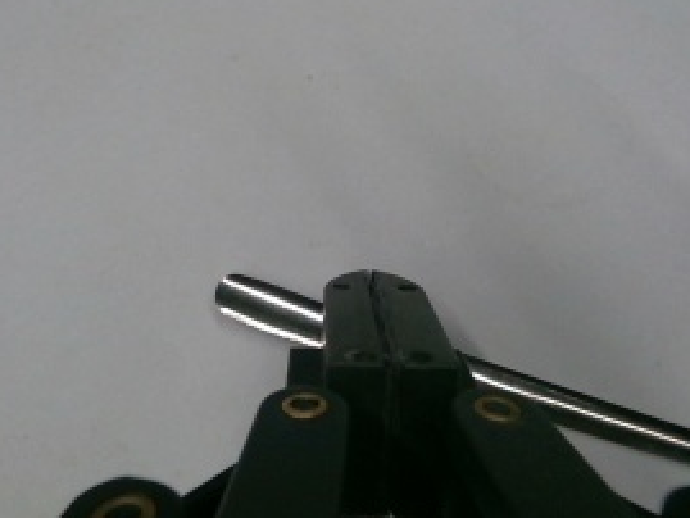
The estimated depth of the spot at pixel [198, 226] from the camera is 129 mm.
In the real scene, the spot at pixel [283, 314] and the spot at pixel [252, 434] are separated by 56 mm, point to point.
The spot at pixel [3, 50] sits 158 mm from the camera.
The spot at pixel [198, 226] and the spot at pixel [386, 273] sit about 45 mm from each other.
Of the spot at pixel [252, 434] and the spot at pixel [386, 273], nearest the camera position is the spot at pixel [252, 434].
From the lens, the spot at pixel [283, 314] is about 118 mm away.
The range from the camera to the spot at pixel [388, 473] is 76 mm.
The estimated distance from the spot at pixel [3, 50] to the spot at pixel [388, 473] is 161 mm.
